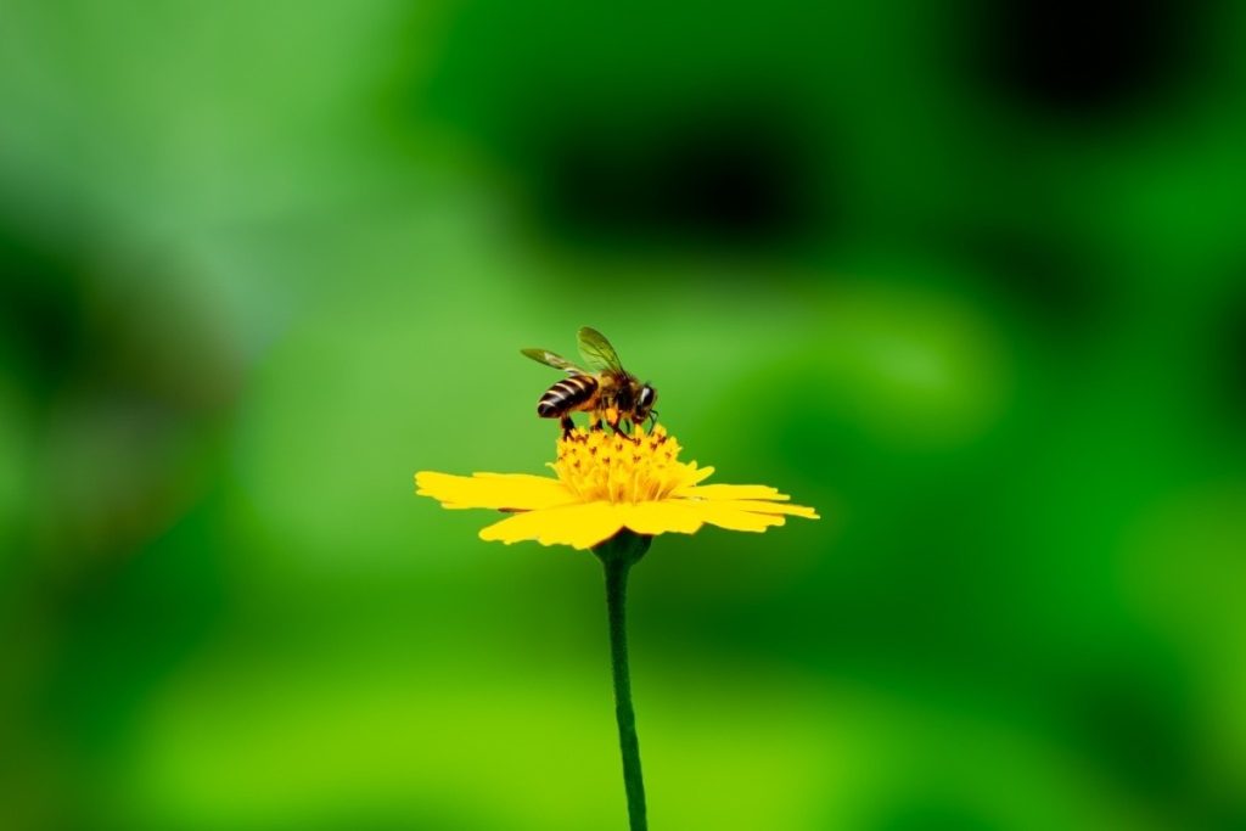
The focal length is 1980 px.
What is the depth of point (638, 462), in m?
0.147
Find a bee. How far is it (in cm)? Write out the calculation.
Pixel: (594, 387)
Endpoints: (521, 351), (657, 414)
Size in pixels = sqrt((657 - 521)^2 + (414 - 351)^2) = 150 px
True size: about 1.3 cm
Distance from the camera = focal length * true size / size in pixels = 1980 * 1.3 / 150 = 17.2 cm
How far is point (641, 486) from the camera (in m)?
0.146
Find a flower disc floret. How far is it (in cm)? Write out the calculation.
Pixel: (623, 466)
Endpoints: (551, 462), (712, 470)
Size in pixels = sqrt((712 - 551)^2 + (470 - 462)^2) = 161 px
True size: about 1.2 cm
Distance from the camera = focal length * true size / size in pixels = 1980 * 1.2 / 161 = 14.8 cm
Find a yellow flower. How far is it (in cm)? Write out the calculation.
Pixel: (610, 494)
Endpoints: (419, 494), (812, 509)
Size in pixels = sqrt((812 - 419)^2 + (509 - 494)^2) = 393 px
True size: about 2.9 cm
Distance from the camera = focal length * true size / size in pixels = 1980 * 2.9 / 393 = 14.6 cm
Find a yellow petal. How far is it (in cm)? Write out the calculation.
Pixel: (494, 490)
Endpoints: (415, 484), (574, 497)
Size in pixels = sqrt((574 - 415)^2 + (497 - 484)^2) = 160 px
True size: about 1.1 cm
Distance from the camera = focal length * true size / size in pixels = 1980 * 1.1 / 160 = 13.6 cm
